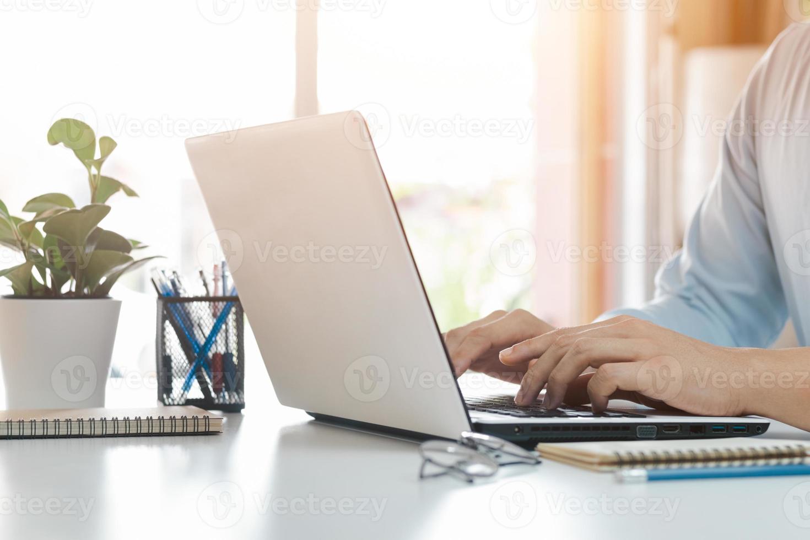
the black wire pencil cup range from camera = 1088 millimeters
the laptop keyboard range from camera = 905 millimeters
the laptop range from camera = 841 millimeters
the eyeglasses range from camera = 767 millimeters
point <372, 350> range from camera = 860 millimeters
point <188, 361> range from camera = 1089 millimeters
